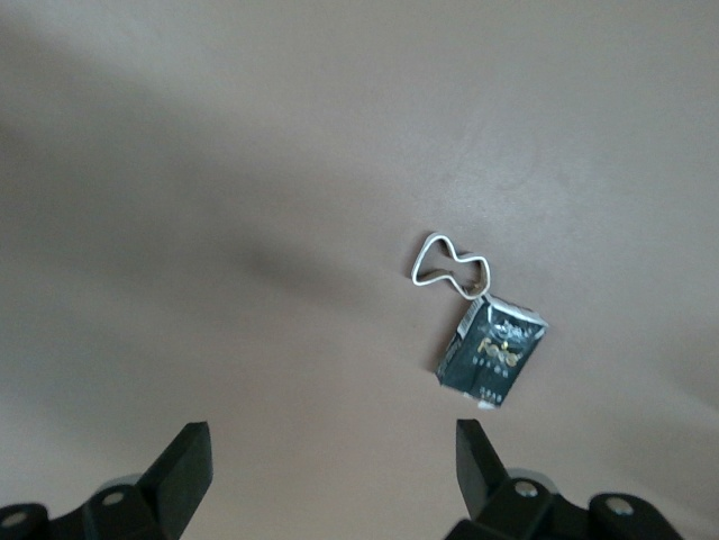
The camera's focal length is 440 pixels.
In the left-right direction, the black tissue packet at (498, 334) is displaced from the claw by 10.8 cm to the right.
